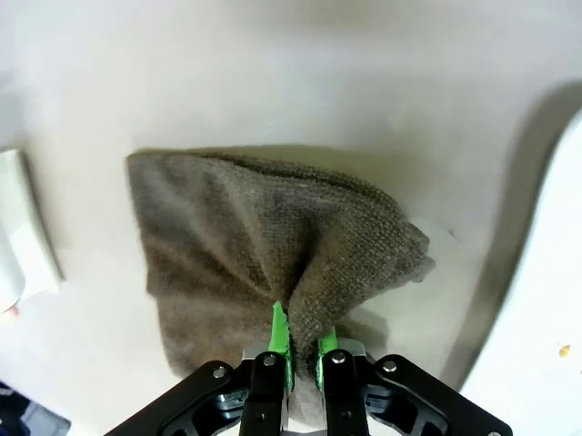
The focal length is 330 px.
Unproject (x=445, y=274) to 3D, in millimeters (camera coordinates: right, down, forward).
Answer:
(78, 26, 156)

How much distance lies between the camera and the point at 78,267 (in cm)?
19.9

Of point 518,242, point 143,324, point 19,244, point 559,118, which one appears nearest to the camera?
point 559,118

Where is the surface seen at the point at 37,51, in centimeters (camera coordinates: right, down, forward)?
(-14.5, -9.9, 13.0)

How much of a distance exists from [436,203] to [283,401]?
106 mm

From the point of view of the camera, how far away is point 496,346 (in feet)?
0.555

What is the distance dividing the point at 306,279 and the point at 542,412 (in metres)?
0.276

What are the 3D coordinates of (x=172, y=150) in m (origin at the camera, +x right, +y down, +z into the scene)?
(-0.056, -0.035, 0.148)

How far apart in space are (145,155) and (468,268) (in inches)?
6.76

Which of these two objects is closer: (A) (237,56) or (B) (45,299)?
(A) (237,56)

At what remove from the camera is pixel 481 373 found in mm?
181

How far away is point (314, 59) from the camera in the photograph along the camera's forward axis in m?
0.121

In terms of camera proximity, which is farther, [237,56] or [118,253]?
[118,253]

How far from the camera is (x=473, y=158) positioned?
128 mm

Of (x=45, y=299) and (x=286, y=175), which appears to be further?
(x=45, y=299)

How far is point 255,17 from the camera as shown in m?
0.116

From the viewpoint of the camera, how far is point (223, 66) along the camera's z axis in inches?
5.00

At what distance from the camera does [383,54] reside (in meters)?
0.116

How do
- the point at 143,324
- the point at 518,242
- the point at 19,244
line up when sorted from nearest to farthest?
the point at 518,242 → the point at 19,244 → the point at 143,324

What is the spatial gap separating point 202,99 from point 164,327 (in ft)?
0.464

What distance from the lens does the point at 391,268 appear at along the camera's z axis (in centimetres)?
12.8

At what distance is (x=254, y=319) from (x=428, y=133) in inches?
4.85

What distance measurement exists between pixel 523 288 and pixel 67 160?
0.267 metres
